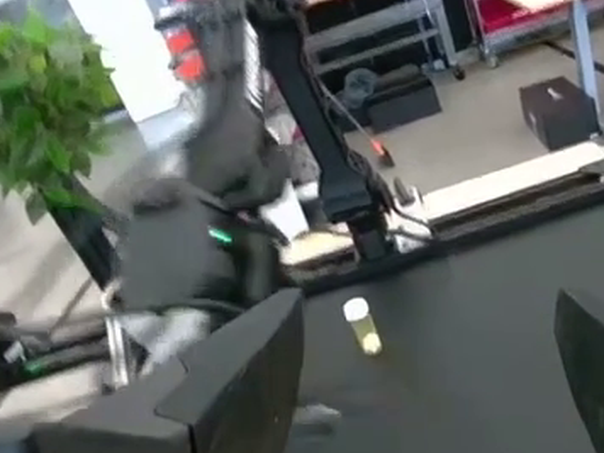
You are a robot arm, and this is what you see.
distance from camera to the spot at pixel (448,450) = 48.1 centimetres
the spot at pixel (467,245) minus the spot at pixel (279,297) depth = 63.6 centimetres
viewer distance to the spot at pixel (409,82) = 385.3 centimetres
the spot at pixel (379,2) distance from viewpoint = 421.4 centimetres
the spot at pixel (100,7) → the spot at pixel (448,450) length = 490.4 centimetres
